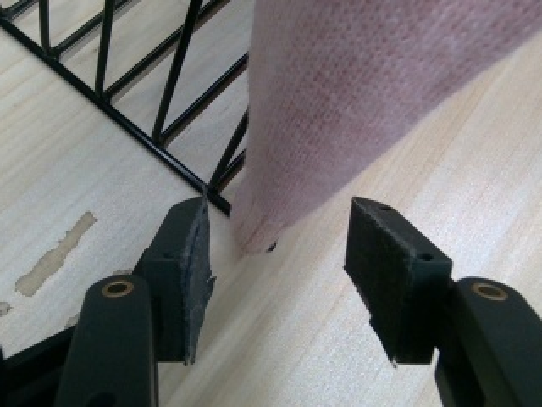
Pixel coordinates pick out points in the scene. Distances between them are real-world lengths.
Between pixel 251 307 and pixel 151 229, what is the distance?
0.05 metres

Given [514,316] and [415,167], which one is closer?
[514,316]

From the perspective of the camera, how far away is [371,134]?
0.07 meters

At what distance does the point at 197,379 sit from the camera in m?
0.14

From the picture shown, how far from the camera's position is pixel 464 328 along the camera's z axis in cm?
6.6

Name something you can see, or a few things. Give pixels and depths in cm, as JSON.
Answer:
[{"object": "pale scuff", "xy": [51, 255], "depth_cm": 13.9}]

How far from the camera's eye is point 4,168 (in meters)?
0.14

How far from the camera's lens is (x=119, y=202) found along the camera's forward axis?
0.488 ft

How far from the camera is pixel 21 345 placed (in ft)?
0.42

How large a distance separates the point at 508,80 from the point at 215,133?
159 millimetres

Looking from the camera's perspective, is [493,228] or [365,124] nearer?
[365,124]

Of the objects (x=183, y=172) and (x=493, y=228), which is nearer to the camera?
(x=183, y=172)

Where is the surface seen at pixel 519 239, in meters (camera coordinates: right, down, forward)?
(0.114, 0.017, 0.176)

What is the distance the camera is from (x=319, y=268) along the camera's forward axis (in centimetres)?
15.7

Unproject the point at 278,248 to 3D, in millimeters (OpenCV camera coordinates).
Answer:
(3, 19, 156)

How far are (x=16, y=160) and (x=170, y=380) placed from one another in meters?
0.11

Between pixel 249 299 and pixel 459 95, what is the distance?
0.486 feet

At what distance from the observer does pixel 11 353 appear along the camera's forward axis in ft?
0.42
